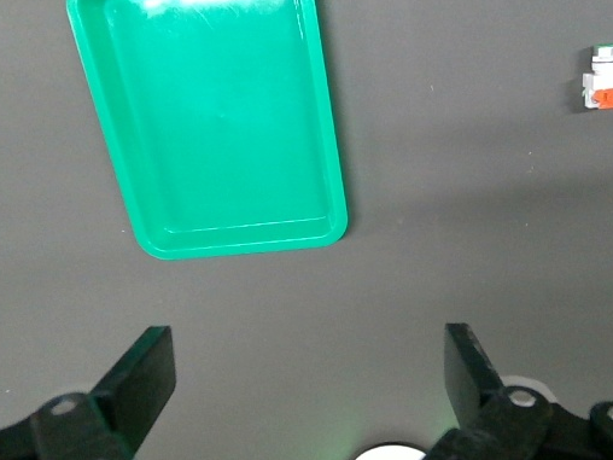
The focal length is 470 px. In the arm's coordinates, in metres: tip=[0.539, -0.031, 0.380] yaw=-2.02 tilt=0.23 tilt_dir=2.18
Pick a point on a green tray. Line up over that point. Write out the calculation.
Green tray: at (200, 52)
Spot straight below the gripper: (369, 136)
Error right in the picture ~ -0.187 m
Error up in the picture ~ 0.096 m
Picture right, in the arm's axes = (cos(yaw), sin(yaw)) = (cos(-2.02), sin(-2.02)) = (-0.434, -0.901)
Picture up, in the arm's axes = (-sin(yaw), cos(yaw)) = (0.901, -0.434)
Move = error right * picture right + error up * picture up = -0.187 * (-0.434, -0.901) + 0.096 * (0.901, -0.434) = (0.168, 0.127) m
Target = tip + move = (0.539, -0.031) + (0.168, 0.127) = (0.707, 0.096) m
Length of the move = sqrt(0.168**2 + 0.127**2) = 0.211 m
Lined up already (within 0.02 m)? 0.211 >= 0.02, so no
